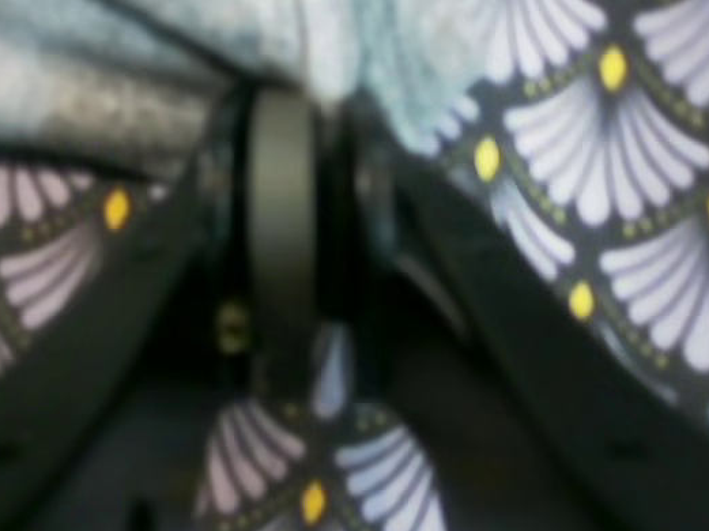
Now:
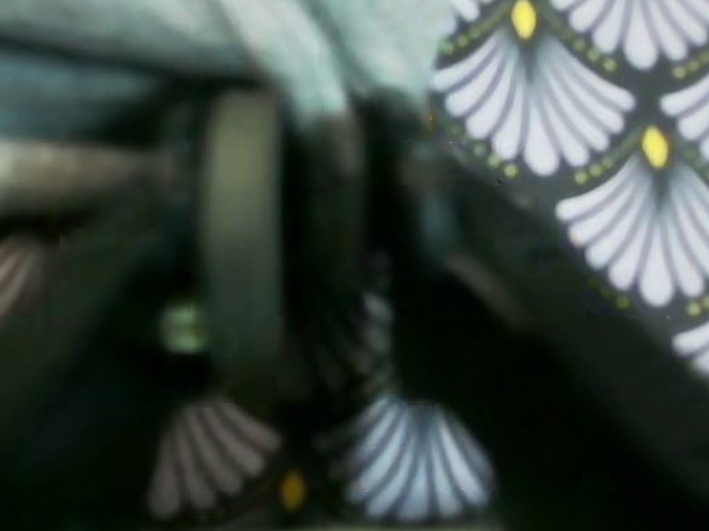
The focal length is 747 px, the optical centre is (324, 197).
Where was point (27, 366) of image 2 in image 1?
on the gripper
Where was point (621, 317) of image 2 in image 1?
on the gripper
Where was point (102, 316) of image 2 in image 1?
on the gripper
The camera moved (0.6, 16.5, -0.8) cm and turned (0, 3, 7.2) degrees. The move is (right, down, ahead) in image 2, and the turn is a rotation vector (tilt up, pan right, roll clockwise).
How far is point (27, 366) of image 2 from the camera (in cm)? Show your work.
Match in image 1: it moves with the camera, so can't triangulate
Estimated depth ≈ 6.8 cm
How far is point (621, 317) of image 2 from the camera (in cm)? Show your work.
Match in image 1: it moves with the camera, so can't triangulate
Estimated depth ≈ 7.3 cm
